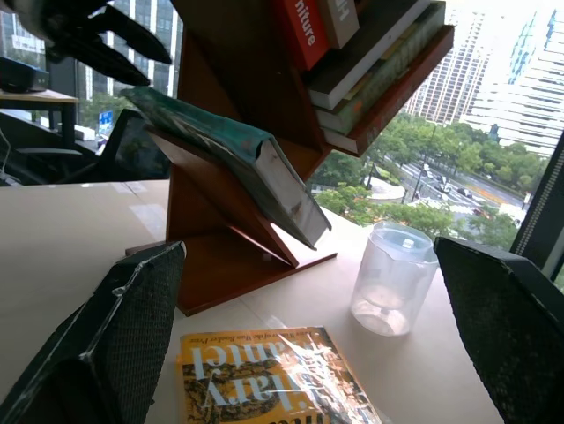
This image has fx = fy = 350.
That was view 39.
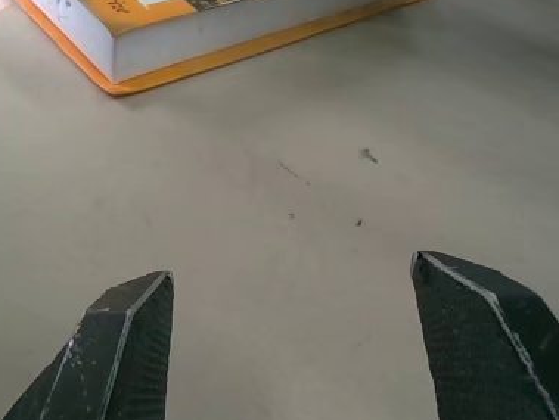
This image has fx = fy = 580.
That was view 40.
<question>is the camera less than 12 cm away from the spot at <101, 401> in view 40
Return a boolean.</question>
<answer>True</answer>
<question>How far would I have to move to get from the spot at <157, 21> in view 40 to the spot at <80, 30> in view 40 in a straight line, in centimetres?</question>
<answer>Roughly 3.3 cm.</answer>
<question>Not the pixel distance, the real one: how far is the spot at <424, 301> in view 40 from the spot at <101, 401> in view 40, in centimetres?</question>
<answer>Roughly 5.8 cm.</answer>
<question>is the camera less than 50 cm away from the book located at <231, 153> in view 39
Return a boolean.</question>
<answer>True</answer>
